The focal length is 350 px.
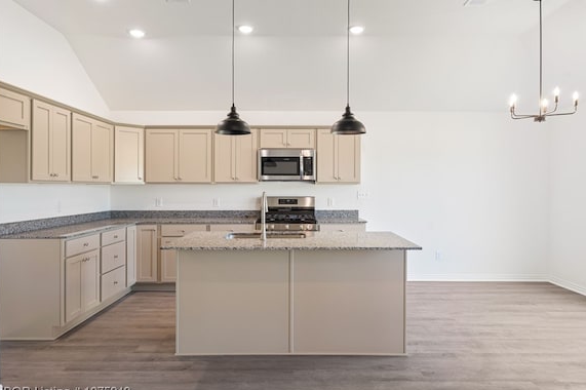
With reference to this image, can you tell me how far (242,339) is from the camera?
2.98 metres

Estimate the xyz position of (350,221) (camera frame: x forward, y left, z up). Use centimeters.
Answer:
(503, -83, -37)

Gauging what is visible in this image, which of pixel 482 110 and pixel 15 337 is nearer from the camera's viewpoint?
pixel 15 337

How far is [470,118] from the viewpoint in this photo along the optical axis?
532 cm

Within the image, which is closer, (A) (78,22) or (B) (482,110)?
(A) (78,22)

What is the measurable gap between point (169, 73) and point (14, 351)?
353cm

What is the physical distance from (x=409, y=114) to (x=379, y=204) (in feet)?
4.87

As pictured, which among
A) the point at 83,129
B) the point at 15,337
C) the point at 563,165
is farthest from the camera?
the point at 563,165

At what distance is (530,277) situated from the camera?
5.31 m

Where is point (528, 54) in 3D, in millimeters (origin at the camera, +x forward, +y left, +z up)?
(4322, -2978, 1775)

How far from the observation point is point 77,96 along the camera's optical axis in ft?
15.3

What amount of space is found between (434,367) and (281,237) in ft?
5.53

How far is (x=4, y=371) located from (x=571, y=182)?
6674 millimetres

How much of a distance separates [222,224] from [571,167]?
4970 millimetres

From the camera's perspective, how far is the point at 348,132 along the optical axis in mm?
2908

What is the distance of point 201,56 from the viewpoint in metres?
4.50

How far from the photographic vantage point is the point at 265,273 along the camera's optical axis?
9.73 ft

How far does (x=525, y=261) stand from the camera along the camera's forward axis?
17.5 ft

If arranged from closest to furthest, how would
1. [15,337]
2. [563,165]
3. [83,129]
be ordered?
[15,337] → [83,129] → [563,165]

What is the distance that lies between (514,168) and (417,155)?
1.50 m

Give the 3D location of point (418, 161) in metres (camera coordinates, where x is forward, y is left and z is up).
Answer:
(5.38, -1.95, 0.52)

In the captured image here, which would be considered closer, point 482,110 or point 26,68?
point 26,68

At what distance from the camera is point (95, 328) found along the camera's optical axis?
363cm
